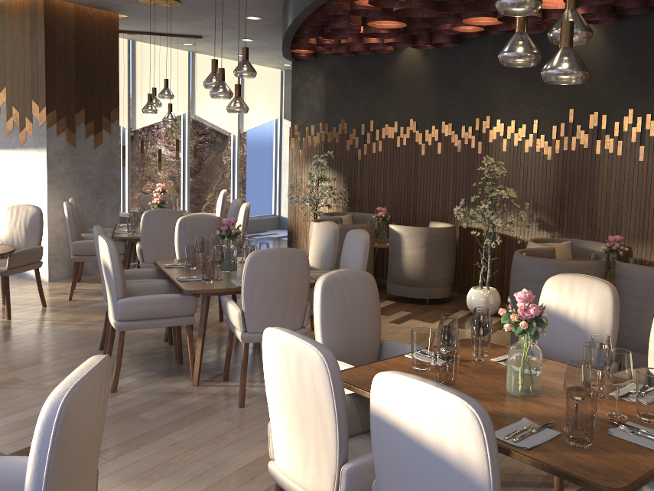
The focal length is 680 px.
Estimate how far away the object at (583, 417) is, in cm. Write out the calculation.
Edge pixels: (582, 387), (579, 448)
Physical size ≈ 19.5 cm
Apparent size = √((582 − 579)² + (448 − 387)²) = 61 px
Distance = focal length × physical size ÷ apparent size = 680 × 19.5 ÷ 61 = 217.4 cm
